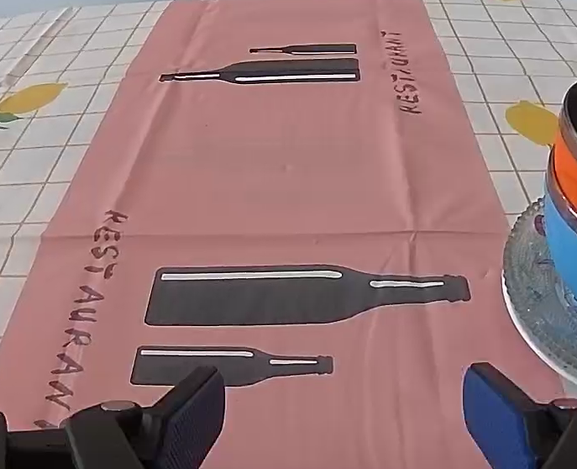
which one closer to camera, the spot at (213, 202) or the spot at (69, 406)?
the spot at (69, 406)
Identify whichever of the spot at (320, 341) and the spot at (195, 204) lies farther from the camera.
the spot at (195, 204)
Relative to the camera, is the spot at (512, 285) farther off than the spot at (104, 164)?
no
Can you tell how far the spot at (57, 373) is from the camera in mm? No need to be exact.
approximately 305 millimetres
